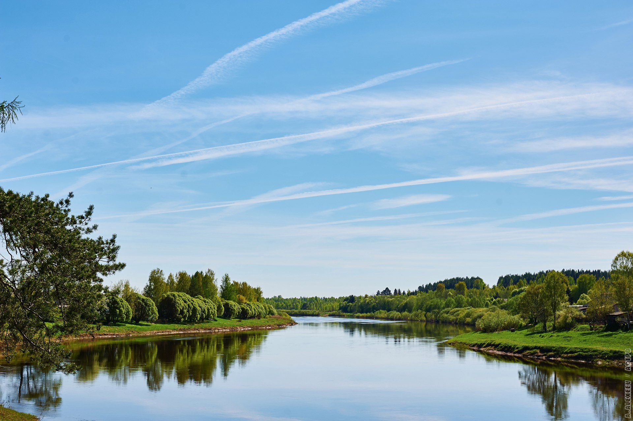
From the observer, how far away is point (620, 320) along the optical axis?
68750 millimetres

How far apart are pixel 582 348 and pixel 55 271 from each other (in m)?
57.8

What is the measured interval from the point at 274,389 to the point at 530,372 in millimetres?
27843

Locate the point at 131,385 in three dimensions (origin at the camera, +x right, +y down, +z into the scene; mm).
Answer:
(-15459, 14607, 41969)

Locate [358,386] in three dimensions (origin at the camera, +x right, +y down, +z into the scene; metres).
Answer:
(3.72, 15.49, 44.19)

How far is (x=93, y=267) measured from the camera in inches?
883

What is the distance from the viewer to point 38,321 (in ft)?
71.4

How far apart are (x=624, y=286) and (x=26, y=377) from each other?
70.9 meters

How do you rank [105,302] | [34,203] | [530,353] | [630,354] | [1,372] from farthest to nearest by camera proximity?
1. [530,353]
2. [630,354]
3. [1,372]
4. [105,302]
5. [34,203]

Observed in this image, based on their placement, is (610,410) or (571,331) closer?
(610,410)

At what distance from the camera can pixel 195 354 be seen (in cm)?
6462

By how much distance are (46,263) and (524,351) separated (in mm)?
63002

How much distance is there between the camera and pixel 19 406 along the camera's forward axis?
31391mm

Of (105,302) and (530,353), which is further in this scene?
(530,353)

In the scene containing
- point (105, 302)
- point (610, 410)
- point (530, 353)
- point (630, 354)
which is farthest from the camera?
point (530, 353)

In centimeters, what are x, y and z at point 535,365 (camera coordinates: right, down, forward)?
(2528, 1783, 5800)

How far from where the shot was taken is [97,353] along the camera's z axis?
61.2 metres

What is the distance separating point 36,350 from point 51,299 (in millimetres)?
2566

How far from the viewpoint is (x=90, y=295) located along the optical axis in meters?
21.7

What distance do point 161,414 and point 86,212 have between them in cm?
1626

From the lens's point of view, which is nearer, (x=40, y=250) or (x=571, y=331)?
(x=40, y=250)

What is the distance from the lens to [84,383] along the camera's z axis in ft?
137

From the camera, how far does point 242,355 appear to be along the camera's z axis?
6588cm
